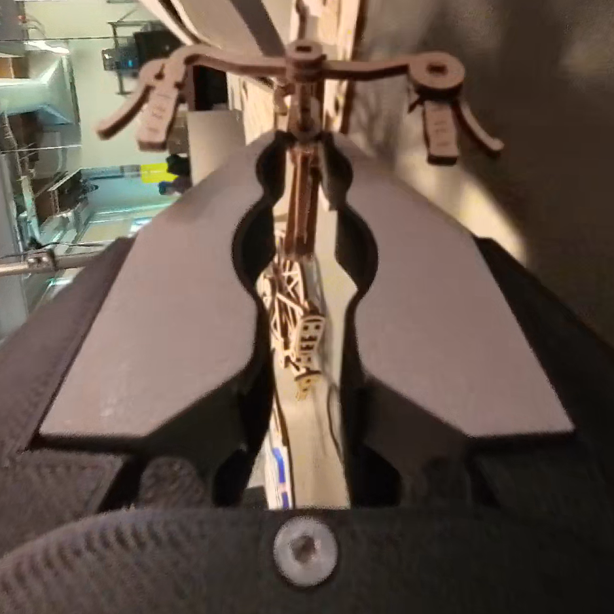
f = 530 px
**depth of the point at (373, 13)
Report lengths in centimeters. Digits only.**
15.1

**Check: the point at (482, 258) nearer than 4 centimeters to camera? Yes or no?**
No.

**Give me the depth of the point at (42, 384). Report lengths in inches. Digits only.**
2.9

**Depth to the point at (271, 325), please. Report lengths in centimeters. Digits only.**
32.9

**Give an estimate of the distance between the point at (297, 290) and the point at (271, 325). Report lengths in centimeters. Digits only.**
3.9

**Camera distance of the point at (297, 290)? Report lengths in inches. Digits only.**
11.8

